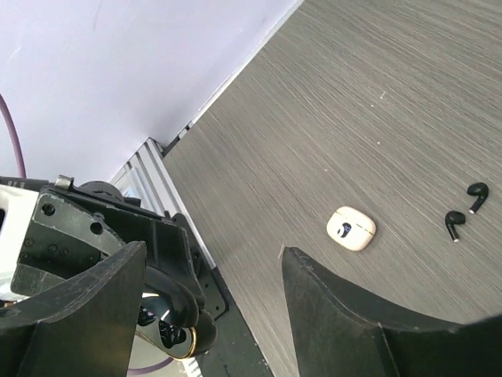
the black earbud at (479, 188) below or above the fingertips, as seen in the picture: above
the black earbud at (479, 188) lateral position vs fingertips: right: 27 centimetres
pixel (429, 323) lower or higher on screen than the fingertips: lower
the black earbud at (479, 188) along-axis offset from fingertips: 16 centimetres
